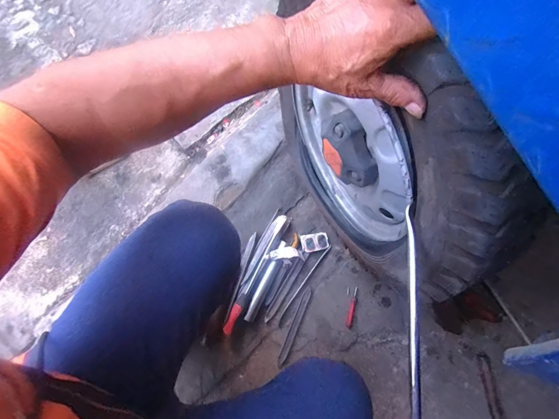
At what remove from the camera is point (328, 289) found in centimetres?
67.1

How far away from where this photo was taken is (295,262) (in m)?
0.679

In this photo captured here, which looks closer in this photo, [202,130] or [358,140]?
[358,140]

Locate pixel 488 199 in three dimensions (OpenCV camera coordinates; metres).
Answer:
(0.162, -0.008, 0.216)

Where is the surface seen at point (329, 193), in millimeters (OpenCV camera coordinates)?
(106, -33, 586)

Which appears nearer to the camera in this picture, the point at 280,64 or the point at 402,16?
the point at 402,16

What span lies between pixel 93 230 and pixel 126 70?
23.15 inches

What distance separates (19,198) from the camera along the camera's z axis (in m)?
0.181

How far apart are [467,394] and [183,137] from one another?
0.893m

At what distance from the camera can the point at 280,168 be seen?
694mm

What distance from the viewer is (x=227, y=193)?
65.7cm

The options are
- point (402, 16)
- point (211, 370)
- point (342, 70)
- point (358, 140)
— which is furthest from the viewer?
point (211, 370)

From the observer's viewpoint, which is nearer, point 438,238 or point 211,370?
point 438,238

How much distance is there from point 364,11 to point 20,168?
0.258m

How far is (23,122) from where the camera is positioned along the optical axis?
0.627 feet

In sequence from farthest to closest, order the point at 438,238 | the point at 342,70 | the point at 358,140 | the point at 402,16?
the point at 358,140 > the point at 438,238 > the point at 342,70 > the point at 402,16

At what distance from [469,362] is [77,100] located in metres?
0.834

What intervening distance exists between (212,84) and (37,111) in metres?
0.123

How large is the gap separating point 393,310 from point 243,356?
0.368m

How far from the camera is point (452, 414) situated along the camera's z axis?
0.634 metres

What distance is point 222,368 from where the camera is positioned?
2.117 feet

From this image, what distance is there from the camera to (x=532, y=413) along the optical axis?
0.606 metres

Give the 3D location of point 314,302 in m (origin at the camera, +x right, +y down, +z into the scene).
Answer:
(0.083, 0.222, 0.666)
